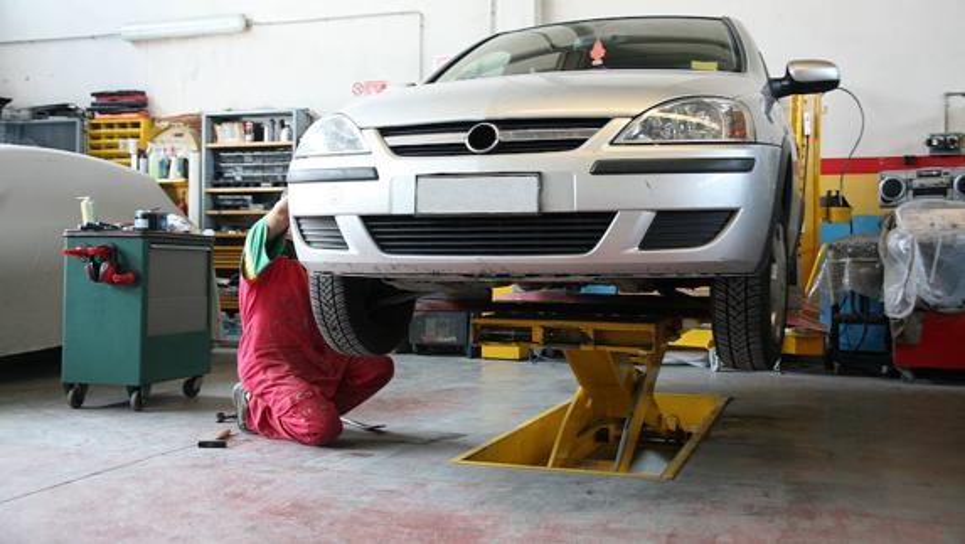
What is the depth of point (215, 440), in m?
3.217
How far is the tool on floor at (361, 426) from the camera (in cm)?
358.7
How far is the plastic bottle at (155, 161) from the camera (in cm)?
841.4
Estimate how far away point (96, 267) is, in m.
3.979
